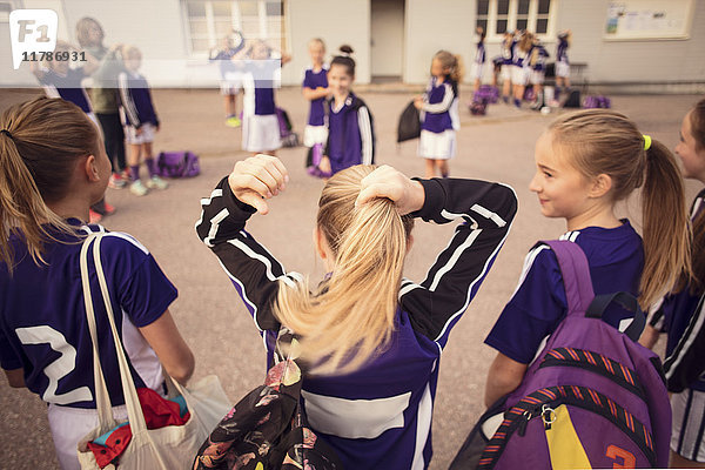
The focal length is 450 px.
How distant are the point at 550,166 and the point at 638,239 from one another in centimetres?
37

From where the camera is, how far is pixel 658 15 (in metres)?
13.1

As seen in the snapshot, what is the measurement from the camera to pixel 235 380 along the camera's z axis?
2668 millimetres

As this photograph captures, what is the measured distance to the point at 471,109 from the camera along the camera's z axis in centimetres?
1067

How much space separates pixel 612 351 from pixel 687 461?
1102 mm

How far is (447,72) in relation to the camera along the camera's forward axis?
16.5ft

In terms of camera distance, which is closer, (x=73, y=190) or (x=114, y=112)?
(x=73, y=190)

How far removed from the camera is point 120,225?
4.66 meters

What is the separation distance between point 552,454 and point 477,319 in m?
2.23

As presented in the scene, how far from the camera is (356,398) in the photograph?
3.33 feet

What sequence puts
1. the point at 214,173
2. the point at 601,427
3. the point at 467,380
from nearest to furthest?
the point at 601,427 < the point at 467,380 < the point at 214,173

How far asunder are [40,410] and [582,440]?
2.71 metres

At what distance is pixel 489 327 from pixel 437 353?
221 centimetres

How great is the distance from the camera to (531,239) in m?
4.45

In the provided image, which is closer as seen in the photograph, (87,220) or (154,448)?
(154,448)

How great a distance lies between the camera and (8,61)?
4.10 ft

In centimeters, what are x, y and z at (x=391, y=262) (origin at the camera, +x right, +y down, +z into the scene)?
(8, 5, 88)

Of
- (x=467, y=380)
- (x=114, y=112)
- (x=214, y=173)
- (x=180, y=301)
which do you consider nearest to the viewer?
(x=467, y=380)

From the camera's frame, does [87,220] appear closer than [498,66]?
Yes

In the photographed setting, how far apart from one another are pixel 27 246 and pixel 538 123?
32.9ft

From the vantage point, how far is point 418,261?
394cm

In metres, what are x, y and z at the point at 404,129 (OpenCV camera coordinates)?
(0.57, -1.14, 4.89)

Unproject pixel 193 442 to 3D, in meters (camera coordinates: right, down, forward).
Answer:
(-0.43, 0.57, 1.23)
